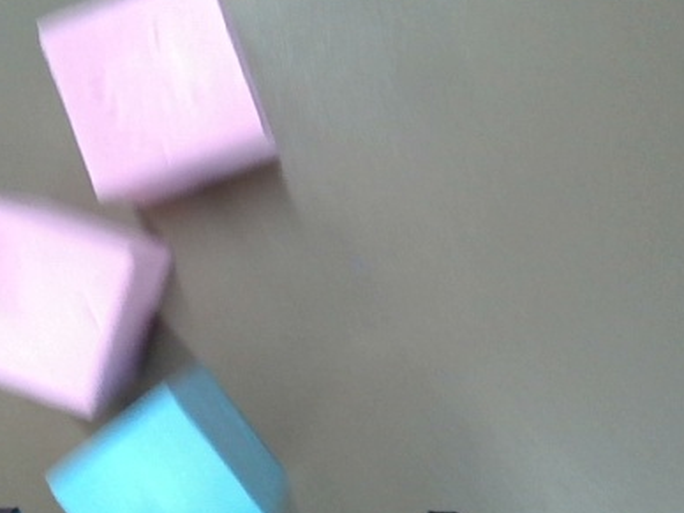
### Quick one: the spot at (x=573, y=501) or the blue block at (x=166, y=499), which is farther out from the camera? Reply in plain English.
The spot at (x=573, y=501) lies farther out.

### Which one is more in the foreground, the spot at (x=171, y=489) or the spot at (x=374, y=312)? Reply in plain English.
The spot at (x=171, y=489) is nearer.

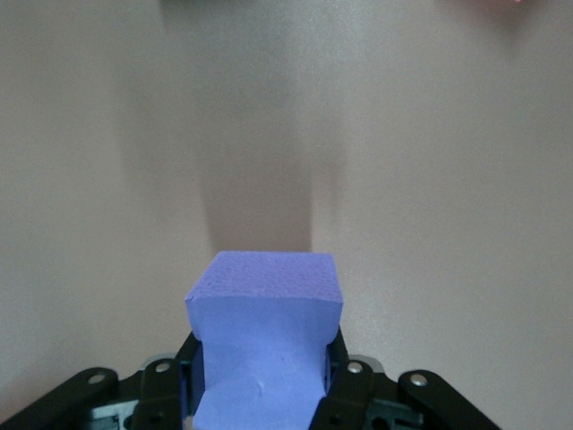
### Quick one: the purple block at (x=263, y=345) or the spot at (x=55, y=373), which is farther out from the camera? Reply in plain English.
The spot at (x=55, y=373) lies farther out.

